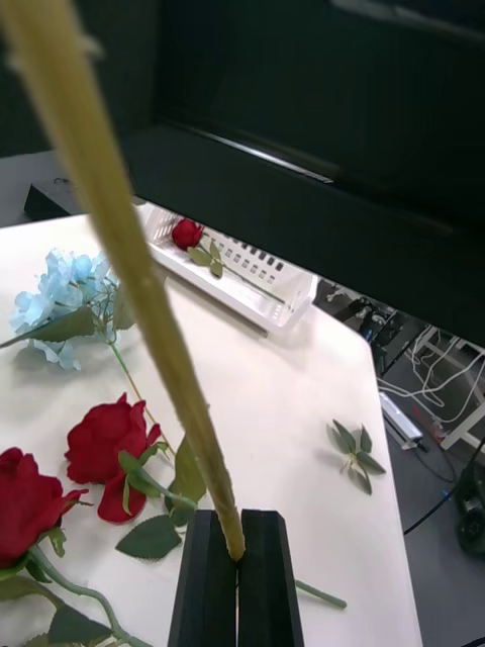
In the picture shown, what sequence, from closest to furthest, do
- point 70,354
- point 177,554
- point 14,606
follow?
point 14,606 → point 177,554 → point 70,354

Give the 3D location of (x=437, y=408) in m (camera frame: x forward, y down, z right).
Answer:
(3.042, 0.657, 1.520)

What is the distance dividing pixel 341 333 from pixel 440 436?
2078 millimetres

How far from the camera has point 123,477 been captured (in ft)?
1.116

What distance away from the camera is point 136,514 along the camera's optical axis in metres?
0.346

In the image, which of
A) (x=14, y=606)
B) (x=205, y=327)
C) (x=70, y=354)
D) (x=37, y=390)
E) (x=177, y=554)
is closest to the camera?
(x=14, y=606)

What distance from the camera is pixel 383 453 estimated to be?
66.0 cm

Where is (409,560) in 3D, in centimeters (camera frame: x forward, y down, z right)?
(160.1, 96.8, 69.2)

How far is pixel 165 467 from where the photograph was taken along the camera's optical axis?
40.8 cm

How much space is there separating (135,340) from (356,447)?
1.235ft

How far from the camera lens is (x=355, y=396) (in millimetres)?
779

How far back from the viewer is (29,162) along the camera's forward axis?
2956 mm

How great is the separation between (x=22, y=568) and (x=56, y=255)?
29.2cm

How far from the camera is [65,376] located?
43.7 centimetres

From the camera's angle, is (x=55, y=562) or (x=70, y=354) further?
(x=70, y=354)

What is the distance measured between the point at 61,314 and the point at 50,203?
2.080 m

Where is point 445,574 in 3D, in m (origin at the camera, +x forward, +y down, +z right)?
(1.629, 1.044, 0.852)

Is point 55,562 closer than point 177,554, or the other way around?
point 55,562

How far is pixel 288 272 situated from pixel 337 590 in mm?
701

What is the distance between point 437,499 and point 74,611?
89.09 inches

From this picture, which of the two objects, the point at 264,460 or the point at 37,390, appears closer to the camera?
the point at 37,390

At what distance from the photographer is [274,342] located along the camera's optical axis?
789 millimetres

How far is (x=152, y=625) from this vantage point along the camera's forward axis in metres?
0.288
